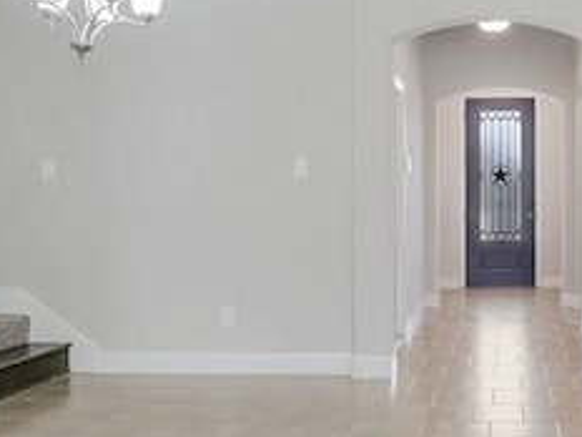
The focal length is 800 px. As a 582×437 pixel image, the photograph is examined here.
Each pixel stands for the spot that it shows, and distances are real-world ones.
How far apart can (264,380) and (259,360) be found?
23 centimetres

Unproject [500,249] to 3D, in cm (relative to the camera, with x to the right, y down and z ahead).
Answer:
(271, 42, 1009)

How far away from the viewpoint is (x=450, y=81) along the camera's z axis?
8.45 m

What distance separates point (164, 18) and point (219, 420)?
108 inches

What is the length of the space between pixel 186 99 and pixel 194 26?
492 mm

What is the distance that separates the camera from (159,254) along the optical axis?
575 cm

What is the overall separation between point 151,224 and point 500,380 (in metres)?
2.55

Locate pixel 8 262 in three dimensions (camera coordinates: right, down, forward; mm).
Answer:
(-1807, 289, 6022)

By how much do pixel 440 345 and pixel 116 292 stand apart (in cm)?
235

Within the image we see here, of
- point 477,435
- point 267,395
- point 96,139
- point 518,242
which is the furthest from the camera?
point 518,242

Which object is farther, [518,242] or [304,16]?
[518,242]

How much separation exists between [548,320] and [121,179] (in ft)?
13.0

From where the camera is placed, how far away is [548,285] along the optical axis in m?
9.93

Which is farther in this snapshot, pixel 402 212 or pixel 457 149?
pixel 457 149

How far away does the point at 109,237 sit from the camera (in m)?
5.84

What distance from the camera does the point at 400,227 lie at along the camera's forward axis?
6.68 m

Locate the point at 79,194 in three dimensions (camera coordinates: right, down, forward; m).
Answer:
(-1.34, -0.16, 5.87)

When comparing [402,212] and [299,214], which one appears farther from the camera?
[402,212]

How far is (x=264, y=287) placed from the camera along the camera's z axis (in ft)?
18.3

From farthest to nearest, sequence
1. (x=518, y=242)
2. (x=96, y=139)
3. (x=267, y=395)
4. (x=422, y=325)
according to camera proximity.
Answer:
(x=518, y=242) > (x=422, y=325) > (x=96, y=139) > (x=267, y=395)

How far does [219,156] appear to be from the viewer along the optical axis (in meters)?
5.64

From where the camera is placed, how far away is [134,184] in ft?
19.0

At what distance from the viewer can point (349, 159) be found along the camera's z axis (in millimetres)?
5388
